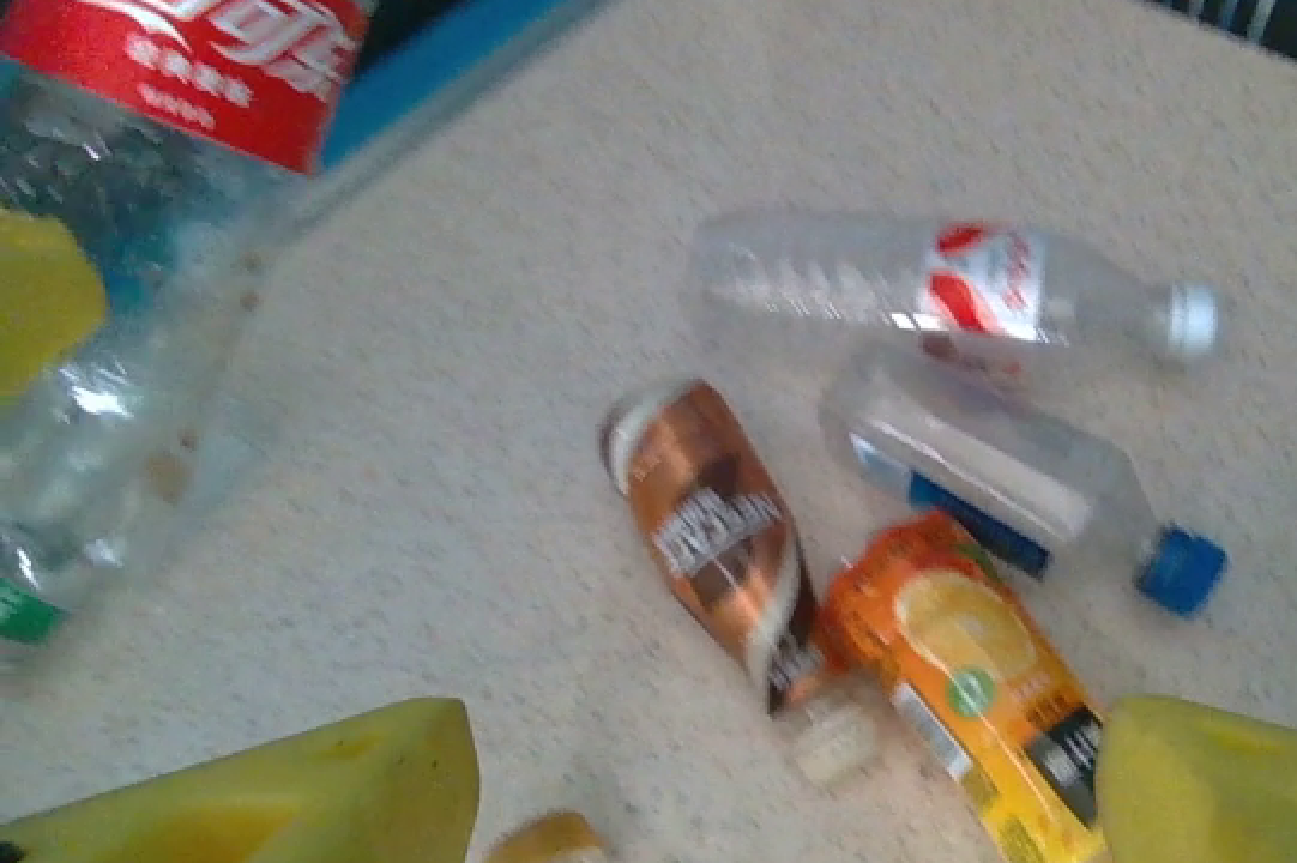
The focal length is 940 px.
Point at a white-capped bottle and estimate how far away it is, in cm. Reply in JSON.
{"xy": [936, 284], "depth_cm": 39.3}
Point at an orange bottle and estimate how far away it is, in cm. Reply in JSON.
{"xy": [972, 686], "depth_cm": 31.1}
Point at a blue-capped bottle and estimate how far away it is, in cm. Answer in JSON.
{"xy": [1008, 471], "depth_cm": 35.9}
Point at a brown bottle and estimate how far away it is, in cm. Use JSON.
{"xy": [713, 530], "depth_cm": 35.4}
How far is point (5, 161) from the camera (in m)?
0.20
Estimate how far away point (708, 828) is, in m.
0.35
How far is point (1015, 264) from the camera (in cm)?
38.9
